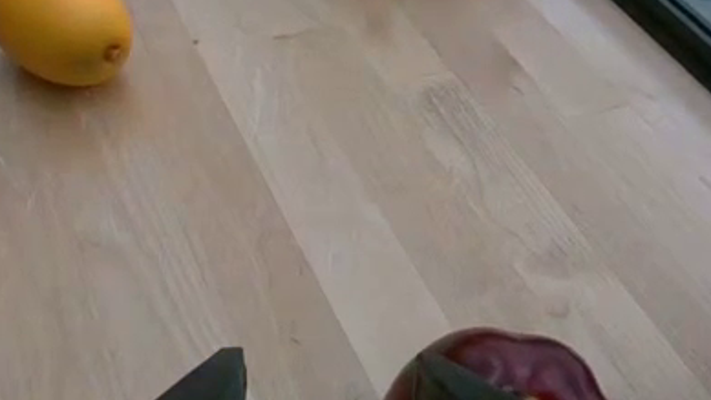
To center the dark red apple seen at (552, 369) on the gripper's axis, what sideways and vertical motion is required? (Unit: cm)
To center the dark red apple seen at (552, 369) on the tool axis, the gripper moves 6.8 cm to the right and 3.0 cm down.
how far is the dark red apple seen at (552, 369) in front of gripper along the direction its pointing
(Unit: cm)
The forward offset of the dark red apple seen at (552, 369) from the gripper's fingertips along the gripper's pointing direction is 5.3 cm.
